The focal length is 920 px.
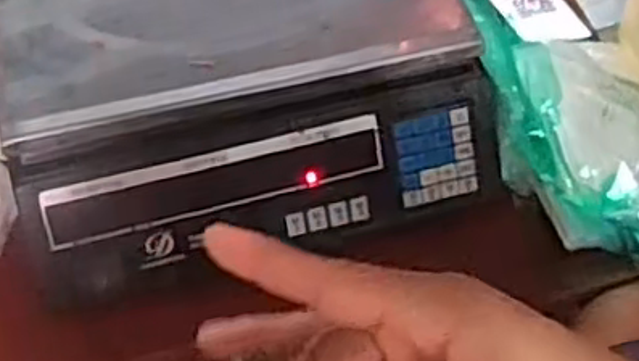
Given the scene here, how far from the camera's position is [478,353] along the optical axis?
1.031ft

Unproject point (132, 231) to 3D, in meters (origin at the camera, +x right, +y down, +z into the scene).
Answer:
(-0.130, 0.035, 0.638)

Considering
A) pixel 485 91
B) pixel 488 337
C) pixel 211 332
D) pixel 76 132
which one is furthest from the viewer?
pixel 485 91

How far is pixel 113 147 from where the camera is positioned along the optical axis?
625mm

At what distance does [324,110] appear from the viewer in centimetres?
65.4

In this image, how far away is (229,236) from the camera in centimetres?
33.9

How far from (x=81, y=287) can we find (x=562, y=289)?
1.175ft

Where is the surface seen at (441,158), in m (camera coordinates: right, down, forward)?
(0.089, -0.016, 0.686)

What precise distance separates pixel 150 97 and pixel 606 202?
326 millimetres

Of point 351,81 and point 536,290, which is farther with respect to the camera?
point 536,290

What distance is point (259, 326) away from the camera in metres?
0.372

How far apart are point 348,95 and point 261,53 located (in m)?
0.069

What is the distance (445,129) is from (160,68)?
212mm

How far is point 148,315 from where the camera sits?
0.655 metres

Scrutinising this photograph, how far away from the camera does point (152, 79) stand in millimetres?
629

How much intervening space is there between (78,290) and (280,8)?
9.60 inches

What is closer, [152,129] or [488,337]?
[488,337]

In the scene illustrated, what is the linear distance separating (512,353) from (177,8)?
1.350 ft

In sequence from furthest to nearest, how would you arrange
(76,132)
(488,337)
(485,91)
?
(485,91)
(76,132)
(488,337)

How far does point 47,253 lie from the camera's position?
626mm

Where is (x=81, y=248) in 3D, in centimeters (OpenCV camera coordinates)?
(-16.4, 4.7, 63.3)

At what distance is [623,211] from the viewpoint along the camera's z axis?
25.95 inches

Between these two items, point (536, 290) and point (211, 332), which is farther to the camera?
point (536, 290)
